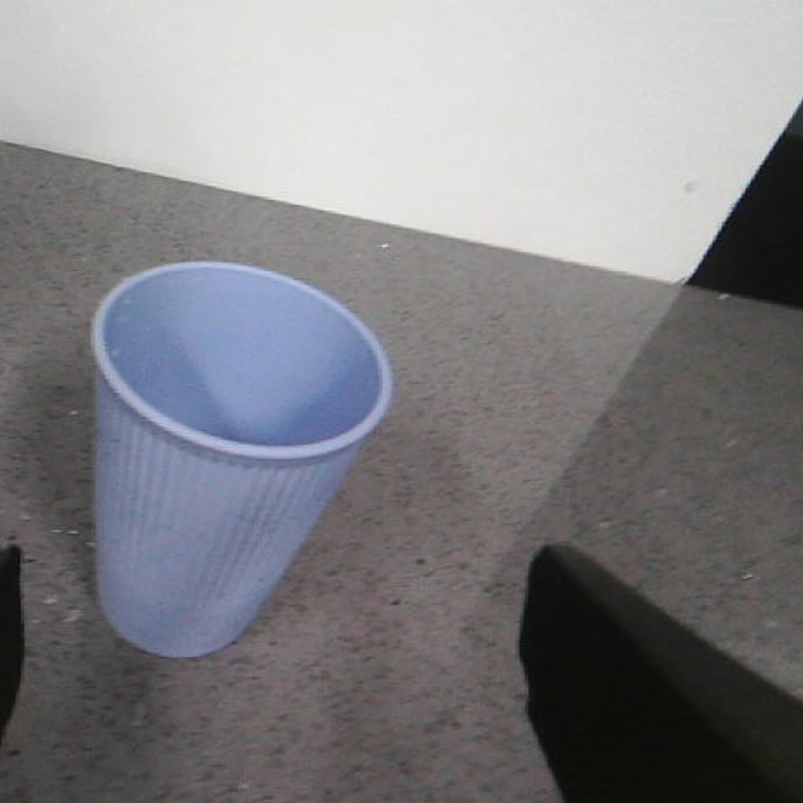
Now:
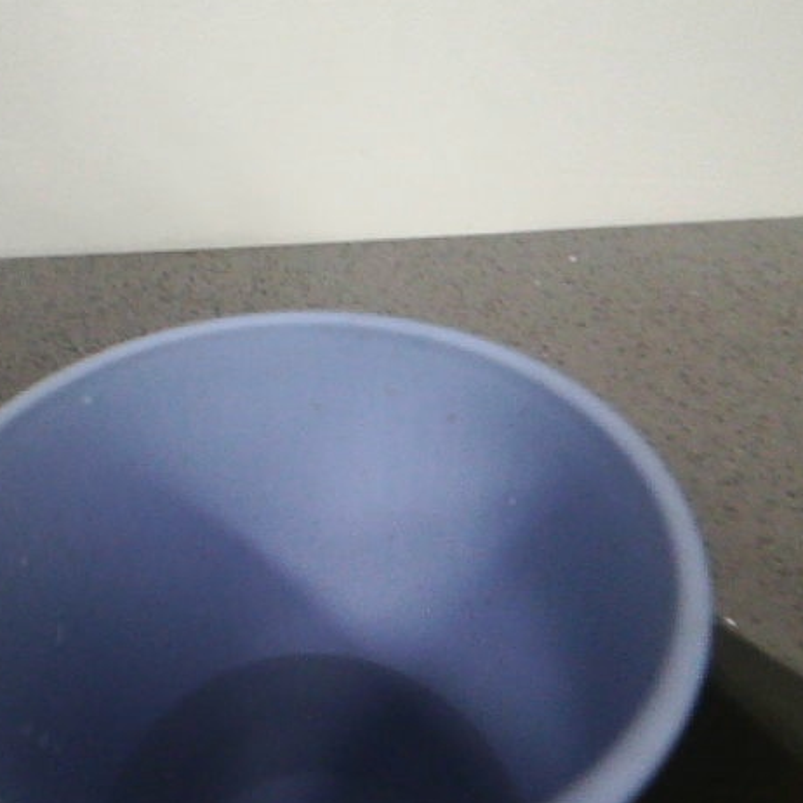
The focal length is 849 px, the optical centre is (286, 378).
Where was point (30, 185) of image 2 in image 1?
[5, 84]
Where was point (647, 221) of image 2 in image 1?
[439, 232]
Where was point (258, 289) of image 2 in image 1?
[165, 211]
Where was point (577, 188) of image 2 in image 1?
[400, 197]
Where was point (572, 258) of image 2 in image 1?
[384, 245]
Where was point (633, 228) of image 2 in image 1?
[429, 234]
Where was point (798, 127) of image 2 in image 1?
[546, 195]
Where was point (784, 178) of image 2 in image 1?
[531, 226]
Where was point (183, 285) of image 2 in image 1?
[110, 194]
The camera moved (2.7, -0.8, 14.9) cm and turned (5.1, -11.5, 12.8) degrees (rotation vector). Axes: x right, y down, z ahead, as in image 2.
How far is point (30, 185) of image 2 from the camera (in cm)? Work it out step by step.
Match in image 1: (5, 84)
Lens distortion: small
Corrected for the turn = (5, 84) rotated by (-5.1, 11.5, -12.8) degrees = (143, 224)
Disparity in x = 143 - 30 = 113 px
Pixels from centre = 143 - 286 = -143 px
Depth = (focal length · move right - pixels from centre · move ahead) / disparity = (849 · 2.7 - (-143) · 14.9) / 113 = (2292.3 - (-2130.7)) / 113 = 4423 / 113 = 39.1 cm
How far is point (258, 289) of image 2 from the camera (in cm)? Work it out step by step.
Match in image 1: (165, 211)
Lens distortion: small
Corrected for the turn = (165, 211) rotated by (-5.1, 11.5, -12.8) degrees = (311, 301)
Disparity in x = 311 - 258 = 53 px
Pixels from centre = 311 - 286 = 25 px
Depth = (focal length · move right - pixels from centre · move ahead) / disparity = (849 · 2.7 - 25 · 14.9) / 53 = (2292.3 - 372.5) / 53 = 1919.8 / 53 = 36.2 cm
